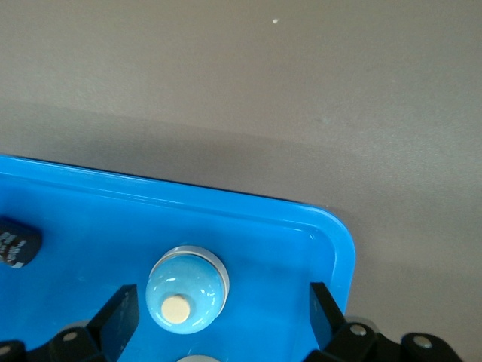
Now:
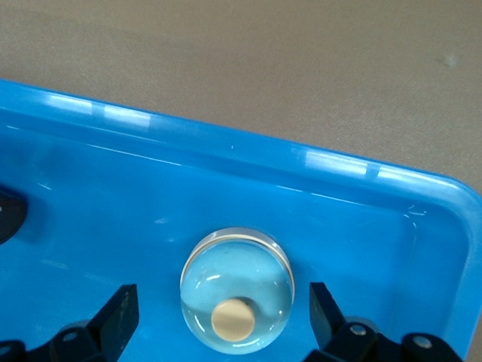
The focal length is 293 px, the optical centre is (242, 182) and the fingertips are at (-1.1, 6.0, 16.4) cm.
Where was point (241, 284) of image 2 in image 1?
[181, 285]
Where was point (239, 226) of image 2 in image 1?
[189, 244]
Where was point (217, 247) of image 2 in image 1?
[168, 261]
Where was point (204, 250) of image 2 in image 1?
[162, 262]
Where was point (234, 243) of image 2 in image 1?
[180, 257]
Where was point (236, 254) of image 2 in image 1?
[179, 265]
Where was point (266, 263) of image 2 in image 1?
[199, 270]
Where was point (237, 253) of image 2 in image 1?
[179, 265]
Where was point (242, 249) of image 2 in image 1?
[184, 261]
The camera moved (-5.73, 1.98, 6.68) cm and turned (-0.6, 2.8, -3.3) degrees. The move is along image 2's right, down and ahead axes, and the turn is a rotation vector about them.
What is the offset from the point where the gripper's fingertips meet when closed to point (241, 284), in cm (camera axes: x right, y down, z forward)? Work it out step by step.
In image 1: (181, 285)
Lens distortion: small
With the camera's turn undone = (181, 285) rotated by (0.6, -2.8, 3.3) degrees = (160, 279)
Parallax in x = 160 - 241 = -81 px
Pixels from centre = 160 - 242 = -82 px
Depth = (focal length · move right - pixels from centre · move ahead) / parallax = (293 · (-5.73) - (-82) · 6.68) / (-81) = (-1678.89 - (-547.76)) / (-81) = -1131.13 / (-81) = 14.0 cm
Right of the camera = (x - centre x) · depth / focal length = (241 - 242) · 14.0 / 293 = 0.0 cm
Down from the camera = (y - centre y) · depth / focal length = (284 - 182) · 14.0 / 293 = 4.9 cm
From the fingertips = (right, down, depth) - fingertips = (0.0, 4.9, 14.0) - (-1.1, 6.0, 16.4) = (1.1, -1.1, -2.4) cm
Between the fingers? maybe
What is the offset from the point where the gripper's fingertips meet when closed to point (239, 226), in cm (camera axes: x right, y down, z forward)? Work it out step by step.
In image 1: (189, 244)
Lens distortion: small
With the camera's turn undone = (189, 244) rotated by (0.6, -2.8, 3.3) degrees = (171, 238)
Parallax in x = 171 - 239 = -68 px
Pixels from centre = 171 - 242 = -71 px
Depth = (focal length · move right - pixels from centre · move ahead) / parallax = (293 · (-5.73) - (-71) · 6.68) / (-68) = (-1678.89 - (-474.28)) / (-68) = -1204.61 / (-68) = 17.7 cm
Right of the camera = (x - centre x) · depth / focal length = (239 - 242) · 17.7 / 293 = -0.2 cm
Down from the camera = (y - centre y) · depth / focal length = (226 - 182) · 17.7 / 293 = 2.7 cm
From the fingertips = (right, down, depth) - fingertips = (-0.2, 2.7, 17.7) - (-1.1, 6.0, 16.4) = (0.9, -3.3, 1.3) cm
Between the fingers? no
